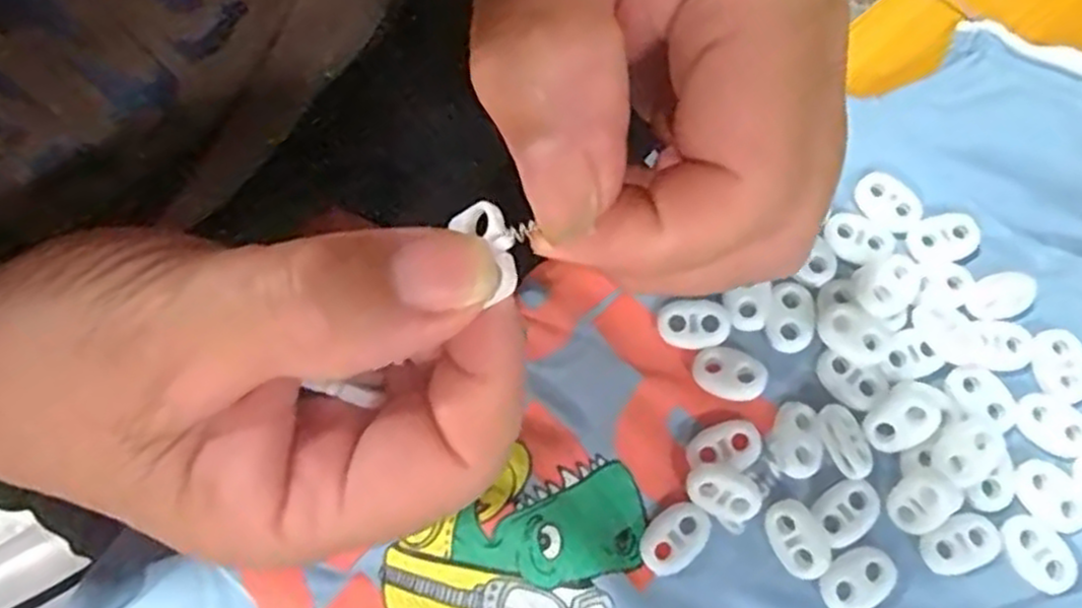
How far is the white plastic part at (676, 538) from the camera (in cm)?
21.8
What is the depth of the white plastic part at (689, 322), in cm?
23.4
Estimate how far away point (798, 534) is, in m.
0.21
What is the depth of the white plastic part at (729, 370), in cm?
22.9
